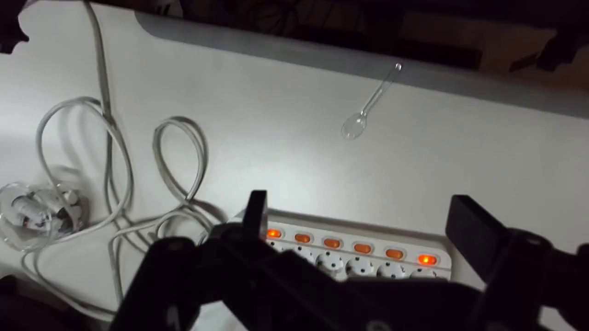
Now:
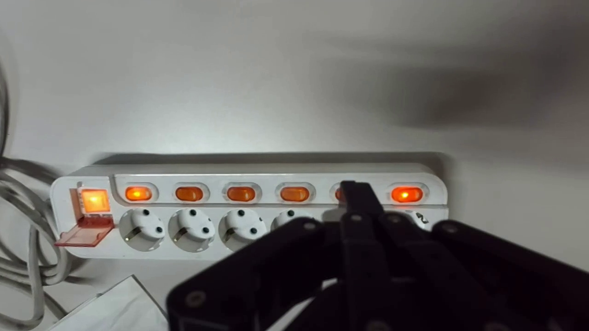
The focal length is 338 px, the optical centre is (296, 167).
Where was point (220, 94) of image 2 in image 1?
[326, 183]
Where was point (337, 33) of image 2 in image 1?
[398, 162]
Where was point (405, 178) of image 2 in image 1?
[428, 250]
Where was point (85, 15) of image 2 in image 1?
[261, 132]
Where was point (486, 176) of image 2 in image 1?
hidden
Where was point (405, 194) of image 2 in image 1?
[426, 259]
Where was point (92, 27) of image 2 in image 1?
[263, 139]
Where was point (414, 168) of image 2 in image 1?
[434, 245]
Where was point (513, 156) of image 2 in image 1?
hidden
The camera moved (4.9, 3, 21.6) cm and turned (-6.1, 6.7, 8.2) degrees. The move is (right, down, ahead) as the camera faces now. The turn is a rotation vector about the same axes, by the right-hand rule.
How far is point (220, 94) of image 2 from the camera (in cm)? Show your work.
Same point in image 1: (326, 183)
Lens distortion: small
Corrected for the turn = (326, 183) rotated by (6.1, -6.7, -8.2) degrees = (286, 145)
Disparity in x = 286 - 220 = 66 px
Pixels from centre = 286 - 296 = -10 px
Depth = (focal length * move right - pixels from centre * move ahead) / disparity = (338 * 4.9 - (-10) * 21.6) / 66 = (1656.2 - (-216)) / 66 = 1872.2 / 66 = 28.4 cm
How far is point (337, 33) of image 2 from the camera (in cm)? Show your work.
Same point in image 1: (398, 162)
Lens distortion: small
Corrected for the turn = (398, 162) rotated by (6.1, -6.7, -8.2) degrees = (353, 115)
Disparity in y = 115 - 33 = 82 px
Pixels from centre = 115 - 167 = -52 px
Depth = (focal length * move down - pixels from centre * move ahead) / disparity = (338 * 3 - (-52) * 21.6) / 82 = (1014 - (-1123.2)) / 82 = 2137.2 / 82 = 26.1 cm
